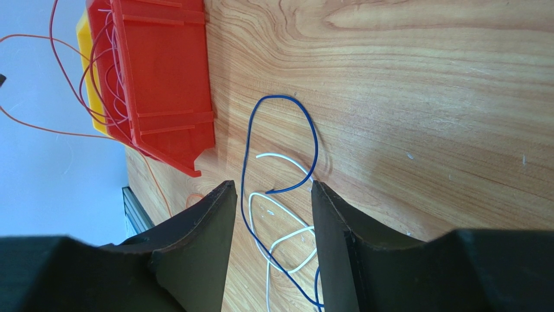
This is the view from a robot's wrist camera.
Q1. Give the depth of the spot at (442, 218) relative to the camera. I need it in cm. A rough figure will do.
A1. Estimated at 13 cm.

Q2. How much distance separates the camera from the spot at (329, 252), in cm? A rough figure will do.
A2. 10 cm, roughly.

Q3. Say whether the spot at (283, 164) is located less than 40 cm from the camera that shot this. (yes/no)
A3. Yes

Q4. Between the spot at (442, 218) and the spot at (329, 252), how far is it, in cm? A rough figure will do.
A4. Just about 7 cm.

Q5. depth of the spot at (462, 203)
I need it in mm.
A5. That's 119 mm.

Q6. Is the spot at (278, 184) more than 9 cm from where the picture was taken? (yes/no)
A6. Yes

